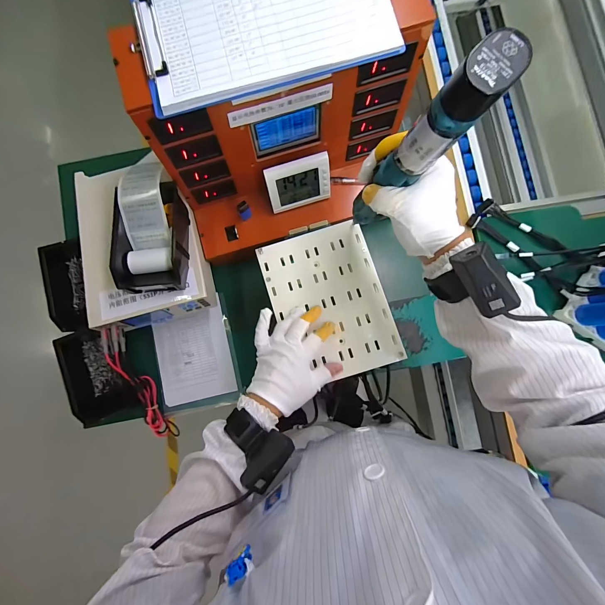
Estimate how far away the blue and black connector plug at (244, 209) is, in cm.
55.5
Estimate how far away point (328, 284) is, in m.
0.479
